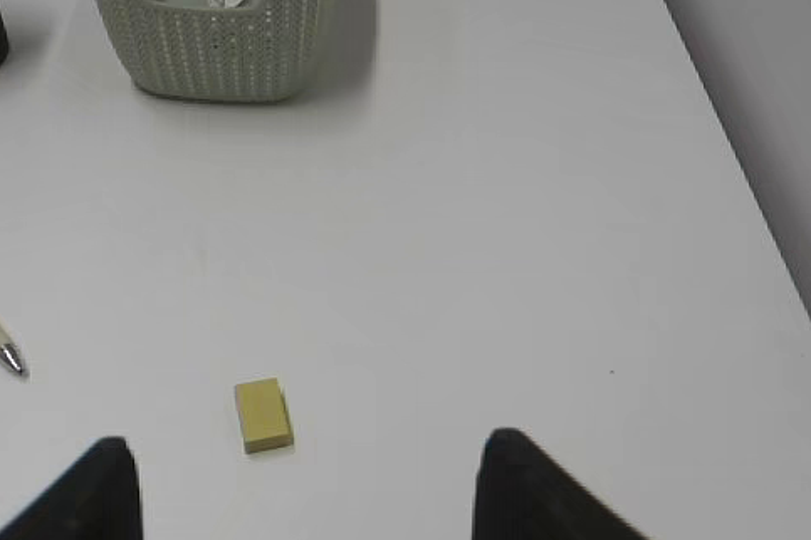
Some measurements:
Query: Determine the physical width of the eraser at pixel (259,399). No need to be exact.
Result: 21 millimetres
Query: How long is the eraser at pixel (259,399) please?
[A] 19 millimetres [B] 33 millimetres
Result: B
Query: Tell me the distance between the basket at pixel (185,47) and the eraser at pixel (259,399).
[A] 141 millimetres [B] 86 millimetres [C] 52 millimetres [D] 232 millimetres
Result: D
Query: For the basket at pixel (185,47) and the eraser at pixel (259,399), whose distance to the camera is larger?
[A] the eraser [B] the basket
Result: B
